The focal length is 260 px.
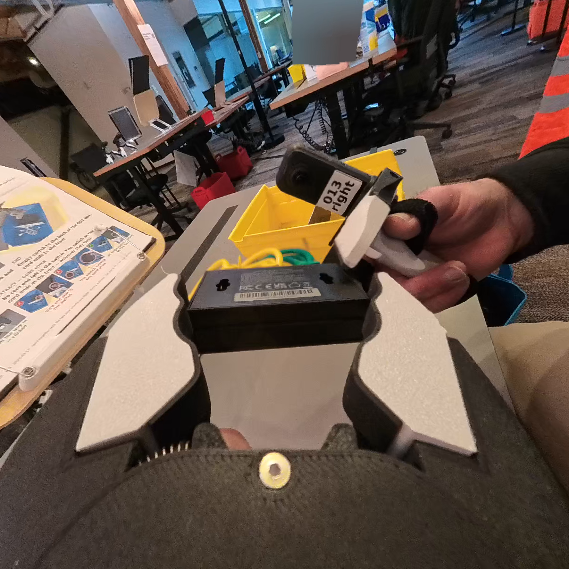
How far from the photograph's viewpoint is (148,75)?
2.308 metres

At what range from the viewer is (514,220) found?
0.714 ft

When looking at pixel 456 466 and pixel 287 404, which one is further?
pixel 287 404

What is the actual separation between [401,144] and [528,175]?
60.4cm

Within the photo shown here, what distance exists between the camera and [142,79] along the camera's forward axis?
224.5cm

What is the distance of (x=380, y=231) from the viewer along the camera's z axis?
0.168 m

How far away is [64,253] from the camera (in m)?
0.357

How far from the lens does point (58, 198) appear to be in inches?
15.62

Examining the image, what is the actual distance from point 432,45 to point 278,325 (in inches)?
99.50

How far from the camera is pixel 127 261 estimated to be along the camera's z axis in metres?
0.382

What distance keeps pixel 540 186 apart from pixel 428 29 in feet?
6.968

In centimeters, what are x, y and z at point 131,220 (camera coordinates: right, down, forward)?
(-26.0, -10.6, 43.1)

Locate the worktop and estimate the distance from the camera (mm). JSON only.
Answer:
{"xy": [269, 393], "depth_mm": 343}

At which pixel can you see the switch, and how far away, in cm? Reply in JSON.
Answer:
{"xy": [277, 298], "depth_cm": 11.8}

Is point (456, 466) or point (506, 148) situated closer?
point (456, 466)

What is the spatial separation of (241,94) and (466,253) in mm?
4885

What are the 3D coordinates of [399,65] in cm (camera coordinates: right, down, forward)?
(69.0, -132.5, 164.2)

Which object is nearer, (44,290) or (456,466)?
(456,466)

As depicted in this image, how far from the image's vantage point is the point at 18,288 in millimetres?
312
